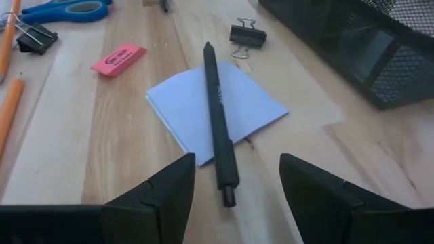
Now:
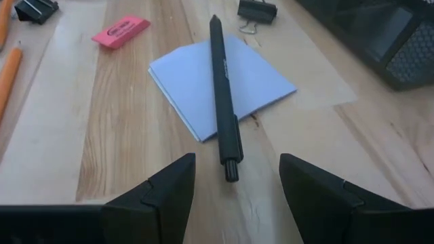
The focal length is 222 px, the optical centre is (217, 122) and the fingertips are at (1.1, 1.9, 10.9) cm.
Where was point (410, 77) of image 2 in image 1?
[392, 98]
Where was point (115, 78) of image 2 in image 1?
[114, 106]
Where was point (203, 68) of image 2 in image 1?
[199, 94]
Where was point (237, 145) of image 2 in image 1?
[233, 169]
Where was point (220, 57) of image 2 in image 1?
[214, 84]
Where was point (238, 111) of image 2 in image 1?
[233, 136]
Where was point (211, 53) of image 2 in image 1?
[206, 80]
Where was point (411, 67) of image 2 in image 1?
[392, 88]
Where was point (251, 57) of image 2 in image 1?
[244, 83]
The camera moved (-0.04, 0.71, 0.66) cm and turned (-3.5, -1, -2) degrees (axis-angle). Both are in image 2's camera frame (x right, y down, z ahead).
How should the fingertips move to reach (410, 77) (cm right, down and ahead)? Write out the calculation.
Same point in image 1: (392, 98)
Lens distortion: small
With the camera's turn undone = (392, 98) rotated by (3.5, 1, 2) degrees = (401, 90)
Disparity in y = 90 - 77 = 13 px
Pixels from centre = 90 - 122 = -32 px
Depth = (focal length * move down - pixels from centre * move ahead) / disparity = (222 * 0.71 - (-32) * 0.66) / 13 = (157.62 - (-21.12)) / 13 = 178.74 / 13 = 13.7 cm
Right of the camera ~ 12.1 cm
Down from the camera ~ -2.8 cm
From the fingertips = (right, down, depth) - fingertips = (12.1, -2.8, 13.7) - (1.1, 1.9, 10.9) = (11.0, -4.7, 2.8) cm
Would closing now pinch that exact spot? no
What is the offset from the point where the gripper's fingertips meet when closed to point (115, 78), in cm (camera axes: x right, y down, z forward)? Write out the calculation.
Same point in image 1: (114, 106)
Lens distortion: small
With the camera's turn undone = (114, 106) rotated by (3.5, 1, 2) degrees = (119, 89)
Disparity in y = 89 - 78 = 11 px
Pixels from centre = 89 - 122 = -33 px
Depth = (focal length * move down - pixels from centre * move ahead) / disparity = (222 * 0.71 - (-33) * 0.66) / 11 = (157.62 - (-21.78)) / 11 = 179.4 / 11 = 16.3 cm
Right of the camera = (x - centre x) * depth / focal length = (115 - 217) * 16.3 / 222 = -7.5 cm
Down from the camera = (y - centre y) * depth / focal length = (78 - 122) * 16.3 / 222 = -3.2 cm
From the fingertips = (right, down, depth) - fingertips = (-7.5, -3.2, 16.3) - (1.1, 1.9, 10.9) = (-8.6, -5.1, 5.4) cm
Would closing now pinch that exact spot? no
